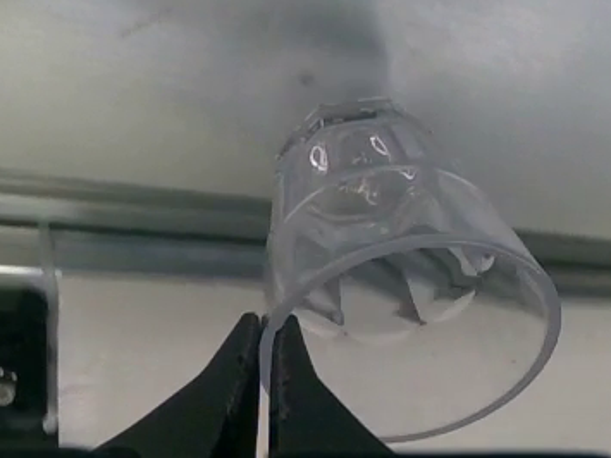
- Estimate how far from the lens the spot at pixel column 73, row 408 is. I need it in cm. Format: JSON
- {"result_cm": 27.4}
- How far away from the viewer does the spot at pixel column 116, row 7 sit (cm)? Format: JSON
- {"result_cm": 17.7}
- What depth does the camera see the spot at pixel column 493, row 383 at (cm)? Format: JSON
- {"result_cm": 16.1}
